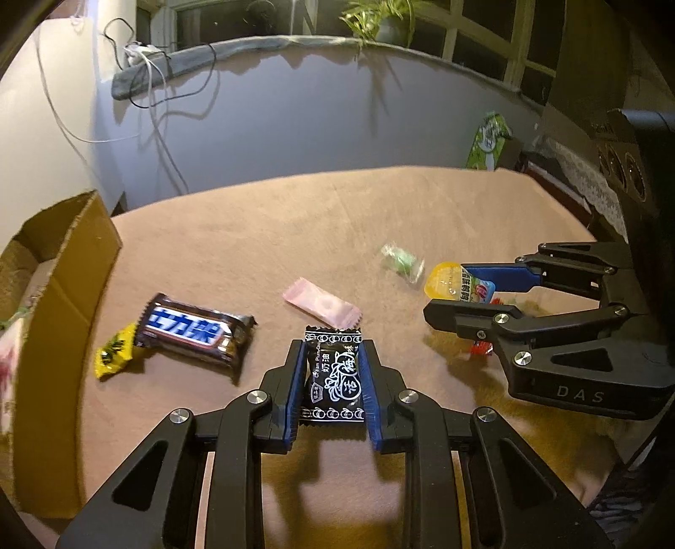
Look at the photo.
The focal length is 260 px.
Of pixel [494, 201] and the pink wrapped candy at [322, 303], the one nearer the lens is the pink wrapped candy at [322, 303].
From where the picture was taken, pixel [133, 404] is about 10.7 cm away.
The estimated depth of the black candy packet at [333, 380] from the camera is 11.0 cm.
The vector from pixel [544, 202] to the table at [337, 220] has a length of 37.2 cm.
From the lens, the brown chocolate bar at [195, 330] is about 12.7 cm away.
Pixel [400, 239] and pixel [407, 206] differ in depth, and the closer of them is pixel [400, 239].
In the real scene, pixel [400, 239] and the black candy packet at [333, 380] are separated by 14.2 cm, point to point.
